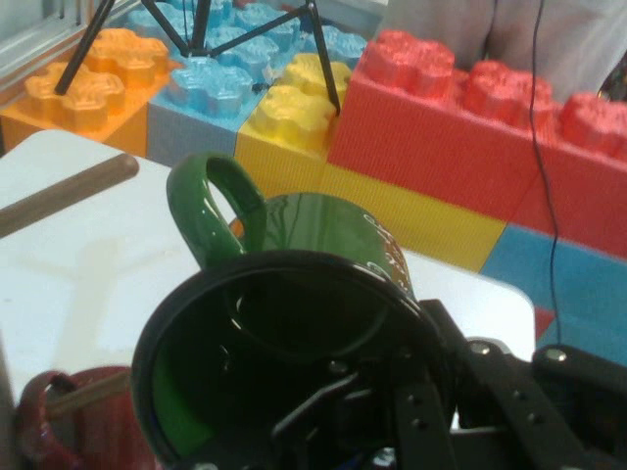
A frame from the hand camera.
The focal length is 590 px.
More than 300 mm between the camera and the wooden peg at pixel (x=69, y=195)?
Nope.
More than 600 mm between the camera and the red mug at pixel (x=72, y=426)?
Nope.
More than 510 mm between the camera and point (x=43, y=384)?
Nope.
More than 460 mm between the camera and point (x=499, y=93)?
Yep.
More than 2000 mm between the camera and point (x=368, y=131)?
Nope.
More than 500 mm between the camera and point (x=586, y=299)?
Yep.
